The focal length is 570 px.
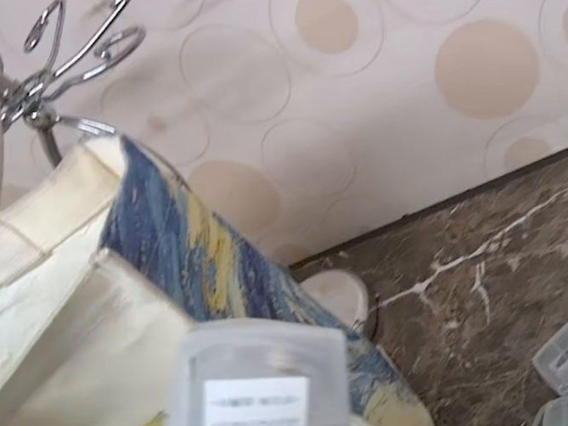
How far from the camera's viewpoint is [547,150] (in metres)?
0.573

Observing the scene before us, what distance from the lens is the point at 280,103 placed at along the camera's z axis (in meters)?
0.630

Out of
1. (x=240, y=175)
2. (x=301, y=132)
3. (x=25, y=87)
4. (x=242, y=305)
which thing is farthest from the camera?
(x=240, y=175)

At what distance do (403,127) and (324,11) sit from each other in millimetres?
135

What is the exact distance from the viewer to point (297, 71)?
601mm

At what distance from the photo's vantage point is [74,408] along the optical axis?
314 mm

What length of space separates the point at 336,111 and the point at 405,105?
0.072 meters

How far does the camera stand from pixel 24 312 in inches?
17.12

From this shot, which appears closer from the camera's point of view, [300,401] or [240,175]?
[300,401]

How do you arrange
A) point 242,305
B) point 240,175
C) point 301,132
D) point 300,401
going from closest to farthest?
point 300,401 → point 242,305 → point 301,132 → point 240,175

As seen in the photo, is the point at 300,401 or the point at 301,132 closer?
the point at 300,401

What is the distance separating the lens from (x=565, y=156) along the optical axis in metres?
0.543

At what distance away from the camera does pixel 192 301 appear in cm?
30.9

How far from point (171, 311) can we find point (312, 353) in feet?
0.494

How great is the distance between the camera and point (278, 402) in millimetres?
151

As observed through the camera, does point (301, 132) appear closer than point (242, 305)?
No

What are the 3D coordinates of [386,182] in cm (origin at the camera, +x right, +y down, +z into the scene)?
(12.0, -3.4, 66.4)

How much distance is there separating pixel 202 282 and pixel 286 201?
404 mm

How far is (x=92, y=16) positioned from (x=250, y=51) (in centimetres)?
13.8

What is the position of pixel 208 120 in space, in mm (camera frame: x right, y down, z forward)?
(-68, -89, 665)

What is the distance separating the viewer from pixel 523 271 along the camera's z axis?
18.98 inches

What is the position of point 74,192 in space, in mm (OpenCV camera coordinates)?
(-111, -9, 385)

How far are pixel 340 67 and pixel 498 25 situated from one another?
0.160 metres
